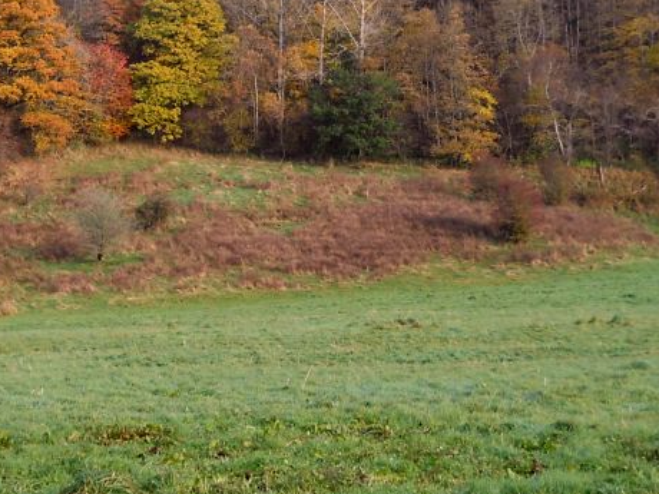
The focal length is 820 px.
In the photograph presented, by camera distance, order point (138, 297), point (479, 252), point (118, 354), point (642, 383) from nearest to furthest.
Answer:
point (642, 383) < point (118, 354) < point (138, 297) < point (479, 252)

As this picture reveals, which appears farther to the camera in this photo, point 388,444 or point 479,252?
point 479,252

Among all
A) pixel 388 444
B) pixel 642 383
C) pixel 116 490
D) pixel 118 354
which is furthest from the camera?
pixel 118 354

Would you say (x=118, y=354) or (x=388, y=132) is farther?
(x=388, y=132)

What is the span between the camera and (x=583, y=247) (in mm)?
43416

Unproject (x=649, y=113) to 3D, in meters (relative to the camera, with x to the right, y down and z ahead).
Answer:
(22.56, -9.48, 59.63)

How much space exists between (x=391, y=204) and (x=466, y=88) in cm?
1520

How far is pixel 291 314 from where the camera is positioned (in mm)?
29199

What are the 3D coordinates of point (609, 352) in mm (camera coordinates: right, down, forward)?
(6097, 2298, 18663)

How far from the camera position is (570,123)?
191 ft

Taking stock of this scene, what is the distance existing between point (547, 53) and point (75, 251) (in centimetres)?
3835

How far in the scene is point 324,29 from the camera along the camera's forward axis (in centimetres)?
6189

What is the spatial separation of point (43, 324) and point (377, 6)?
142ft

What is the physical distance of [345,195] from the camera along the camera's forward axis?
167 feet

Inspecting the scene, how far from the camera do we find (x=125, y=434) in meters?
10.6

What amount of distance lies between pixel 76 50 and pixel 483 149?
29.5 meters

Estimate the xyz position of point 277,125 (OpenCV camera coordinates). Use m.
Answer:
(-3.85, -8.93, 59.87)

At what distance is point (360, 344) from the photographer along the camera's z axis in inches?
821

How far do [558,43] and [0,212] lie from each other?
4594 cm

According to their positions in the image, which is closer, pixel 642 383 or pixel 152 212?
pixel 642 383

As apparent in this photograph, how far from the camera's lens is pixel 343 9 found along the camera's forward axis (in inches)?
2502

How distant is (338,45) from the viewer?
62458 millimetres

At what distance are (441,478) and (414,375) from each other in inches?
303
